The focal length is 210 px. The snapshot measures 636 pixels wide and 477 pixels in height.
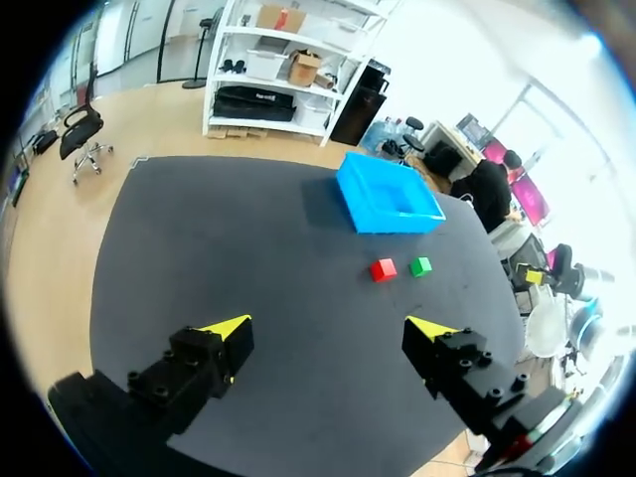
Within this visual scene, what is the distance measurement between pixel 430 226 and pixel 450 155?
2.641 metres

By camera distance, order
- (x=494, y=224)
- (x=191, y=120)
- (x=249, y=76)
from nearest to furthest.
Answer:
(x=249, y=76), (x=191, y=120), (x=494, y=224)

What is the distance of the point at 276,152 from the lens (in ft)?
5.109

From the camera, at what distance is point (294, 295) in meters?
0.284

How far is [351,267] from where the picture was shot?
0.347 metres

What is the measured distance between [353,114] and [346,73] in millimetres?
440

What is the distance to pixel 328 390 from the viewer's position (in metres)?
0.228

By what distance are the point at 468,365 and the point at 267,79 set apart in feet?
5.553

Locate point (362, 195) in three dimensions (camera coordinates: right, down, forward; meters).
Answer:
(0.063, -0.088, 0.372)

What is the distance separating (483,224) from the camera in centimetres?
162.1

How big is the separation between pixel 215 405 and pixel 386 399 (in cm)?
23.8

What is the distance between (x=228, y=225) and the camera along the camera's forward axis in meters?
0.298

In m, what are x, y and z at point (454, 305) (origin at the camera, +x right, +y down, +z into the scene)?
(0.291, 0.143, 0.400)

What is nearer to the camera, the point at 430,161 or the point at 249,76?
the point at 249,76

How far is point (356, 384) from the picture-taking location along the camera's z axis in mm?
244

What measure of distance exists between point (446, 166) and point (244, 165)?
296.8 centimetres

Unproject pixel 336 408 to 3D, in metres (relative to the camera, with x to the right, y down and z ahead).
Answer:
(0.012, 0.221, 0.215)

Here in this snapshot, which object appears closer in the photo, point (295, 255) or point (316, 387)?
point (316, 387)

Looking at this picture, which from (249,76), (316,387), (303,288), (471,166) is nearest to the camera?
(316,387)

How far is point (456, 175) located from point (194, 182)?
313.8cm

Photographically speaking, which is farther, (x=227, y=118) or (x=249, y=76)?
(x=227, y=118)

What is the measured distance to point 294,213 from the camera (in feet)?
1.191

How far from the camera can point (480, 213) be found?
1.516 metres
